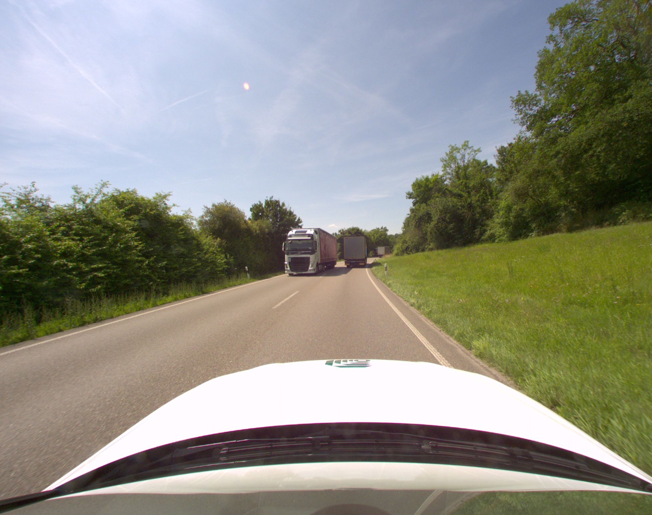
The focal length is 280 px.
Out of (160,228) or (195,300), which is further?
(160,228)

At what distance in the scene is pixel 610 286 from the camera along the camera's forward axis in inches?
230

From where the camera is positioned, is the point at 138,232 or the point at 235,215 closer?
the point at 138,232

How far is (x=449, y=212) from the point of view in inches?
1350

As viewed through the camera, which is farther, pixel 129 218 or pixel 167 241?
pixel 167 241

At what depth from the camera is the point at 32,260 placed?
794 centimetres

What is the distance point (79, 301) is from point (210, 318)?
4.64 metres

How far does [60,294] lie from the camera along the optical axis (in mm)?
8594

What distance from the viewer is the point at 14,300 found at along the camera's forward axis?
761 cm

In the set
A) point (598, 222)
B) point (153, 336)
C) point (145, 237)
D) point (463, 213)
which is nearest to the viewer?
point (153, 336)

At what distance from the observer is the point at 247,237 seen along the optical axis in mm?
24999

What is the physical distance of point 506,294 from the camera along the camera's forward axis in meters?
7.66

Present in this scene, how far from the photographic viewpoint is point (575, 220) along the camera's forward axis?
2115cm

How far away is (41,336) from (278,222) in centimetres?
2746

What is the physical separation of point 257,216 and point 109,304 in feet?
80.3

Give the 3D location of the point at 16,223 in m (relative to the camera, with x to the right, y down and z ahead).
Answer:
(-8.08, -0.89, 7.82)

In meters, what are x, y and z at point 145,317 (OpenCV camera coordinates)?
(-4.89, 1.61, 7.92)

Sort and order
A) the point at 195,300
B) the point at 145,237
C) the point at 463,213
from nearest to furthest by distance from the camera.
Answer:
the point at 195,300, the point at 145,237, the point at 463,213

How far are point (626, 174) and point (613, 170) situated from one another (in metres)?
4.49

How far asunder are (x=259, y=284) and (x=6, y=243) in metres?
9.47

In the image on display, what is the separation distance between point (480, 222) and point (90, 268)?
3596 centimetres

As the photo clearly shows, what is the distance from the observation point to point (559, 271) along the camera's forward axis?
7711 millimetres

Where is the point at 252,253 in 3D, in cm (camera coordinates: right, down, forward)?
(-608, -31, 2359)
